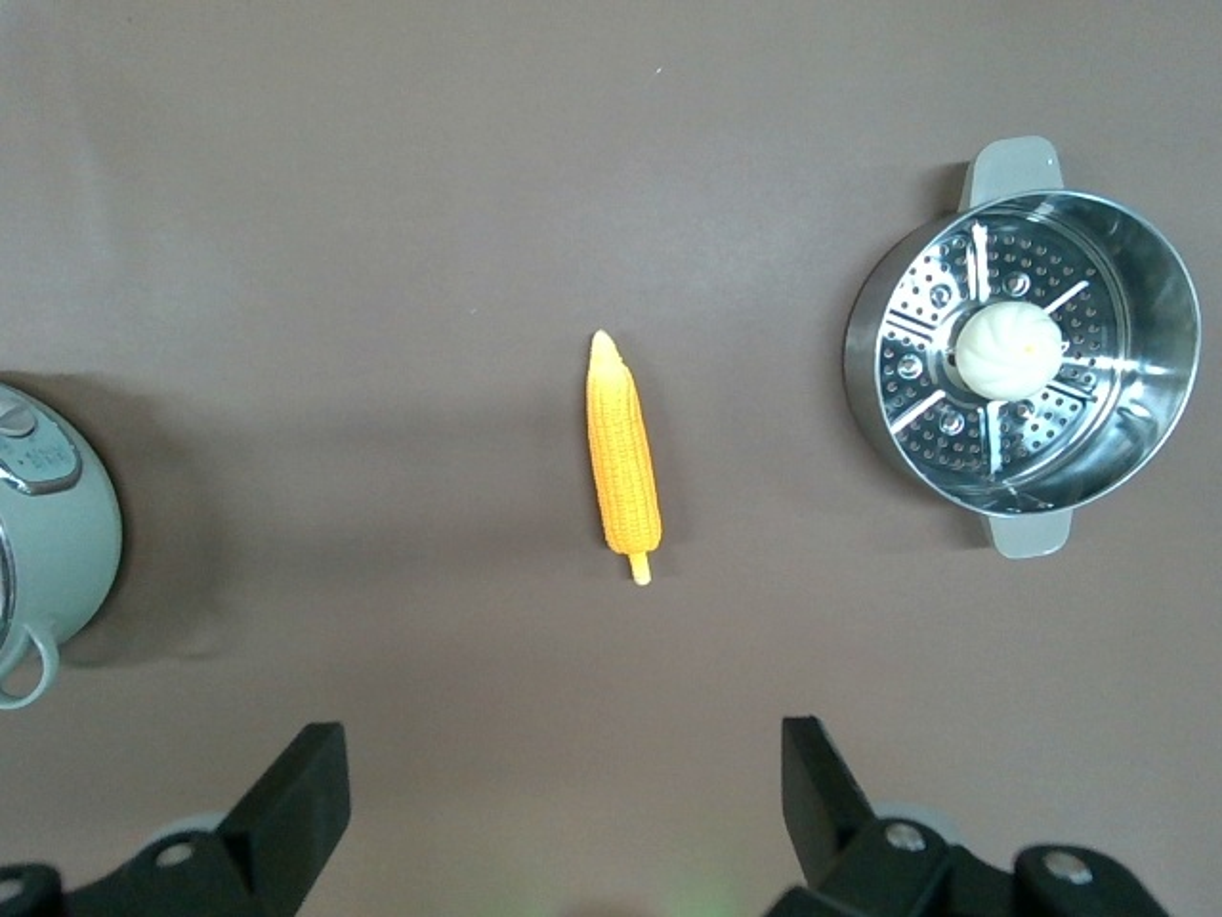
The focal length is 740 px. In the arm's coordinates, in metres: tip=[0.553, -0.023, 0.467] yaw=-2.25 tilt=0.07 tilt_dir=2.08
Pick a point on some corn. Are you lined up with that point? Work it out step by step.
Corn: pixel (621, 459)
Where the gripper would land: (610, 441)
Offset right in the picture ≈ 0.008 m
Offset up in the picture ≈ -0.014 m
Picture right, in the arm's axes = (cos(yaw), sin(yaw)) = (cos(-2.25), sin(-2.25)) = (-0.628, -0.778)
Picture up, in the arm's axes = (-sin(yaw), cos(yaw)) = (0.778, -0.628)
Move = offset right × picture right + offset up × picture up = 0.008 × (-0.628, -0.778) + (-0.014) × (0.778, -0.628) = (-0.016, 0.003) m
New position = tip + move = (0.553, -0.023) + (-0.016, 0.003) = (0.537, -0.020) m
Distance to move = √((-0.016)² + 0.003²) = 0.016 m
Lined up (within 0.02 m)? 0.016 < 0.02, so yes
